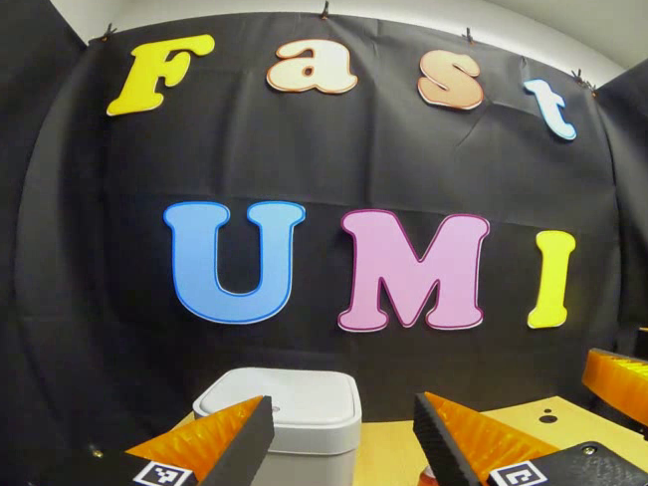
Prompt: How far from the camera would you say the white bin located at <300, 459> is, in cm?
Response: ~28 cm.

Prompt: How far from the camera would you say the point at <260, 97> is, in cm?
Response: ~74 cm.

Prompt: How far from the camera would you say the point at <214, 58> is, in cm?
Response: ~74 cm.

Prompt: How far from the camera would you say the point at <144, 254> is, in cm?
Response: ~71 cm.

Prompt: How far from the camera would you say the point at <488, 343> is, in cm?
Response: ~70 cm.

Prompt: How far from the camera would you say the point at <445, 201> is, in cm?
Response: ~72 cm.

